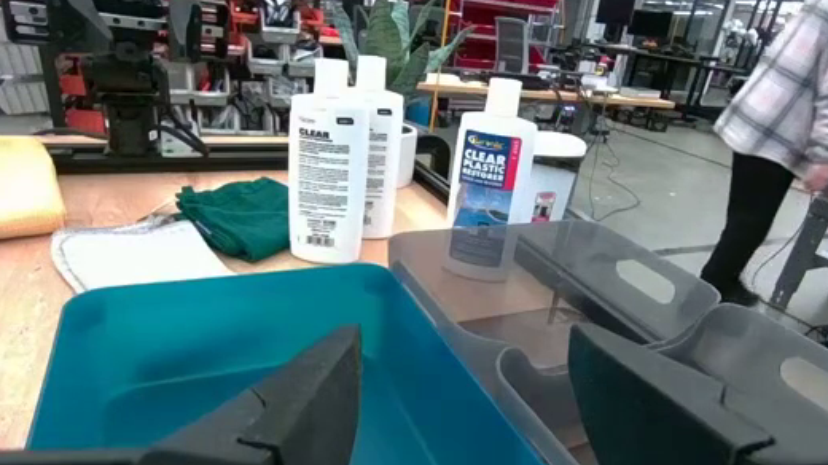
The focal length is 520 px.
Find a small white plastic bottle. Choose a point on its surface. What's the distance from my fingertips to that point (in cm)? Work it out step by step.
Where the fingertips would meet: pixel (468, 343), depth: about 10.9 cm
Small white plastic bottle: pixel (491, 199), depth: about 45.6 cm
Ahead = object depth - fingertip depth = 45.6 - 10.9 = 34.7 cm
Right of the fingertips: about 5.4 cm
Down from the fingertips: about -6.7 cm
Straight-line distance = sqrt(ahead^2 + right^2 + down^2) = sqrt(34.7^2 + 5.4^2 + (-6.7)^2) = 35.8 cm
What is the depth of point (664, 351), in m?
0.30
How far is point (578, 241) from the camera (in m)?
0.38
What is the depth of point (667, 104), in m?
2.82
